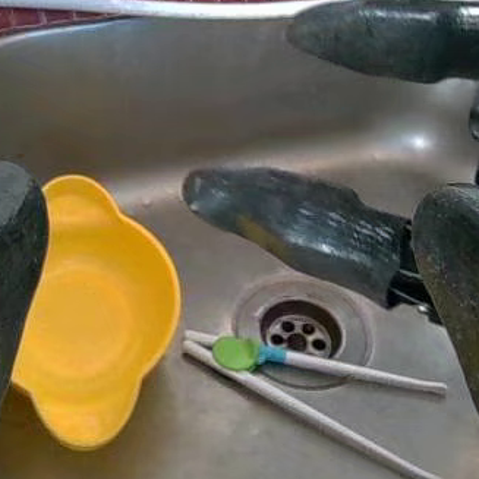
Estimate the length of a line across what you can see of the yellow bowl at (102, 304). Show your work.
Real size ≈ 13.0 cm
Opposite edges: (78, 450), (119, 206)
Size in the image = √((119 − 78)² + (450 − 206)²) = 247 px
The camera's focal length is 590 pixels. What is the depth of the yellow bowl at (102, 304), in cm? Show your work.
Distance from the camera = focal length × real size ÷ size in the image = 590 × 13.0 ÷ 247 = 31.1 cm
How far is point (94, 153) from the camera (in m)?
0.419
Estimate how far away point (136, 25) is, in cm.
37.7
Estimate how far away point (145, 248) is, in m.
0.339
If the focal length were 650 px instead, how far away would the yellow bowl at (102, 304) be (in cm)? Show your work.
Distance from the camera = focal length × real size ÷ size in the image = 650 × 13.0 ÷ 247 = 34.2 cm
